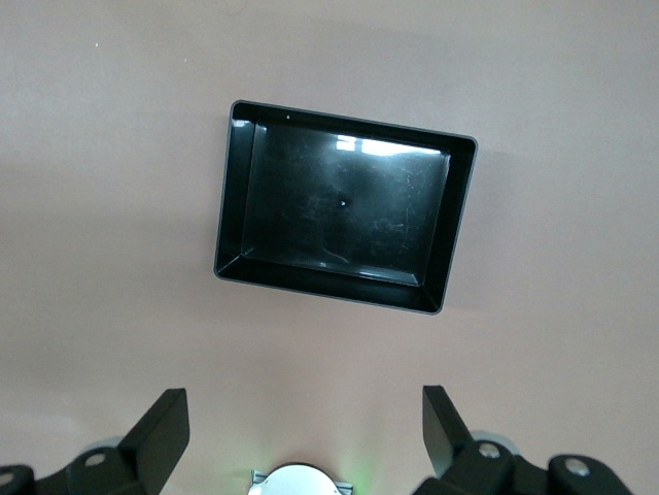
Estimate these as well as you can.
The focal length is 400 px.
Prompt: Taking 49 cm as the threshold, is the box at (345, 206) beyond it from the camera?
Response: yes

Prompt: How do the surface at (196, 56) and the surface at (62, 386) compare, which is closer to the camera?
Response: the surface at (196, 56)

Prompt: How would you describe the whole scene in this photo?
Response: A shiny black tray sits slightly tilted on a plain beige surface, with light reflecting off its base. Two dark gripper fingers reach in from the bottom corners, and a rounded white part shows between them at the bottom edge.

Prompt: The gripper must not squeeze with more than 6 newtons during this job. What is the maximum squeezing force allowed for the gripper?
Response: 6 newtons

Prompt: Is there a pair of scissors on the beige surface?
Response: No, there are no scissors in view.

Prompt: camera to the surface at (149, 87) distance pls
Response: ~60.9 cm

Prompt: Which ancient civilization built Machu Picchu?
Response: The Inca

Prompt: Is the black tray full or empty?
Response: Empty

